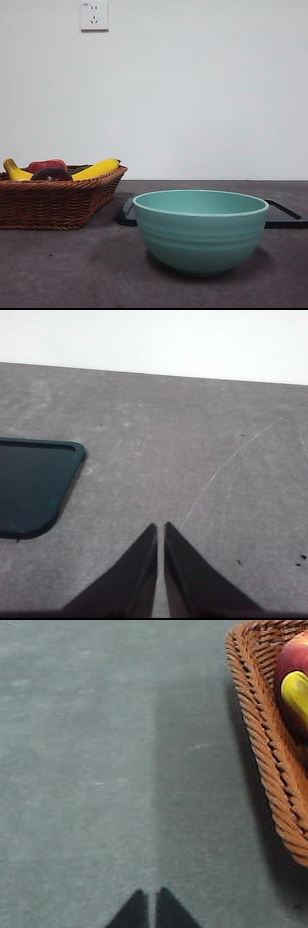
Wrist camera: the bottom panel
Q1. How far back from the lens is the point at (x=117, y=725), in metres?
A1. Roughly 0.440 metres

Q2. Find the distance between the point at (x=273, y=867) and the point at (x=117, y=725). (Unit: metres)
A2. Roughly 0.196 metres

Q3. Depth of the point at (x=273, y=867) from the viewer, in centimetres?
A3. Roughly 29.0 centimetres

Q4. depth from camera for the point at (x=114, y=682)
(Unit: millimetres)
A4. Roughly 512 millimetres

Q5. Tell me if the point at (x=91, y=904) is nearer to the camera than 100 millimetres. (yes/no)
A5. No

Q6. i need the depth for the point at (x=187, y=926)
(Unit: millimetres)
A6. Roughly 102 millimetres

